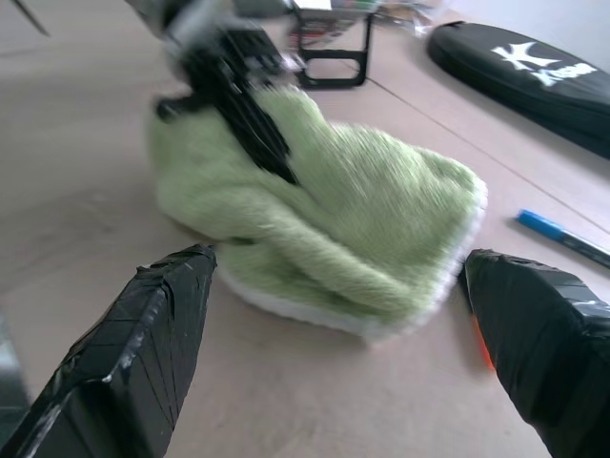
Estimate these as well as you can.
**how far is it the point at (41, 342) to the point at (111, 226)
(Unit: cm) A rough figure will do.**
7 cm

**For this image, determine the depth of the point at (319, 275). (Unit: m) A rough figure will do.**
0.18 m

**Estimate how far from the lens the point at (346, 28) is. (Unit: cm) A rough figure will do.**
37 cm

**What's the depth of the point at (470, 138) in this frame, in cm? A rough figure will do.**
34 cm

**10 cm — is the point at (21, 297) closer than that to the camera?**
no

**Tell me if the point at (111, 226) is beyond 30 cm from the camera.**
no

